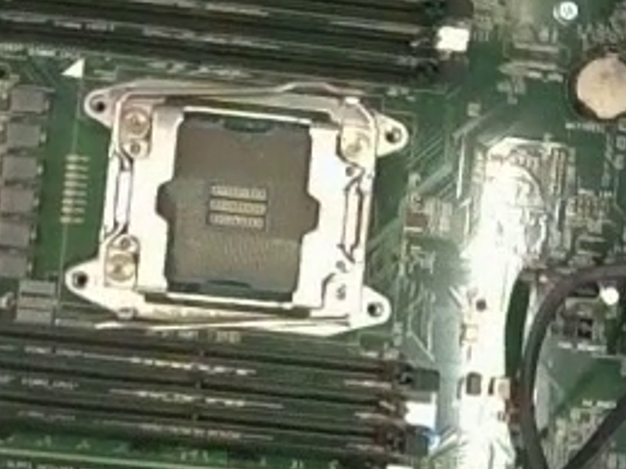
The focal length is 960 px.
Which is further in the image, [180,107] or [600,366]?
[600,366]

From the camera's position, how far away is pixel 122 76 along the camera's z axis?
0.303m

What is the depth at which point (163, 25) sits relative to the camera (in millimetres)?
304

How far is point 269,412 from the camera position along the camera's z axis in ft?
0.995

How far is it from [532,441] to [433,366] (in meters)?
0.039

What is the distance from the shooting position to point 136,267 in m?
0.297

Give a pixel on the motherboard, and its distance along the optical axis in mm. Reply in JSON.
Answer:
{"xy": [520, 213], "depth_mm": 317}

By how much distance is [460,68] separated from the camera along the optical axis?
311 millimetres

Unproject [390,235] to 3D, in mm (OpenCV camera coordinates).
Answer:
(24, 0, 312)

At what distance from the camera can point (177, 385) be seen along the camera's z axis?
0.298 meters

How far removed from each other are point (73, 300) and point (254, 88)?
0.089 metres

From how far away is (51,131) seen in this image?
0.299m

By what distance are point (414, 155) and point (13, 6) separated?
13.7 centimetres

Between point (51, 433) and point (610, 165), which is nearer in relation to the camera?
point (51, 433)

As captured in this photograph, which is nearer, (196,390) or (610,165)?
(196,390)

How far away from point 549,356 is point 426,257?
2.04 inches

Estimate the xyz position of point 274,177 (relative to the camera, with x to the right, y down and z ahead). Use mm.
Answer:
(-13, -18, 305)

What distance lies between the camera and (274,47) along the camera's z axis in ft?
1.005
